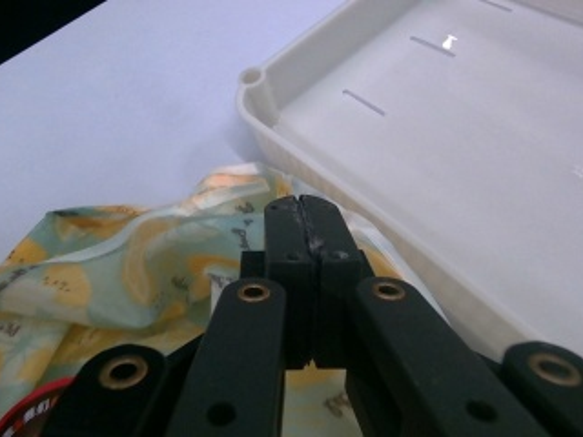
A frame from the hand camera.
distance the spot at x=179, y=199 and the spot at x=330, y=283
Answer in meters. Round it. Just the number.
0.18
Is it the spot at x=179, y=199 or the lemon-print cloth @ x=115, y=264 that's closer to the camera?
lemon-print cloth @ x=115, y=264
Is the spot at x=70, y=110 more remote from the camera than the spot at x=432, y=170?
yep
